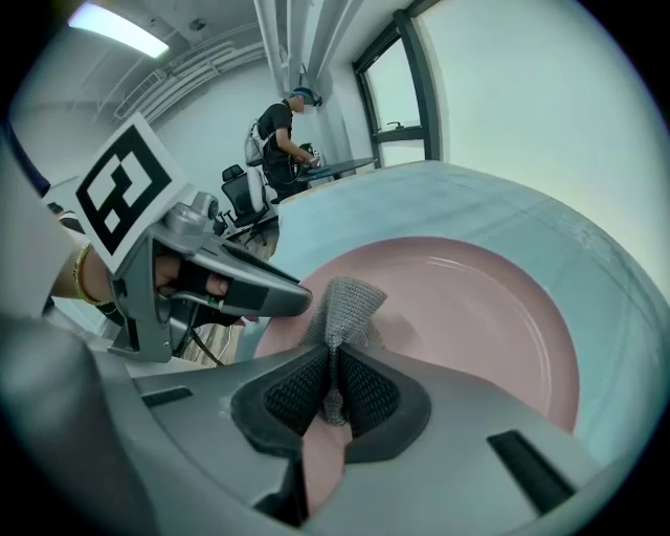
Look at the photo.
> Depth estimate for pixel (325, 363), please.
Approx. 9.7 cm.
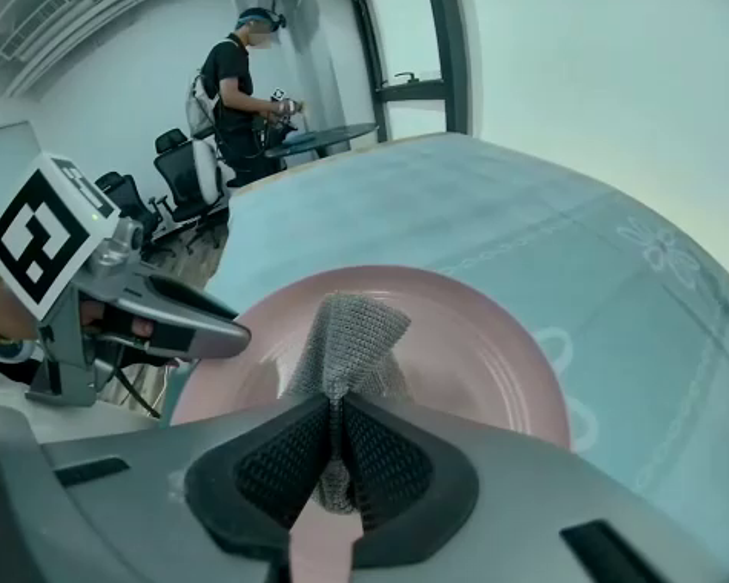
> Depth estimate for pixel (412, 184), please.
Approx. 40.9 cm.
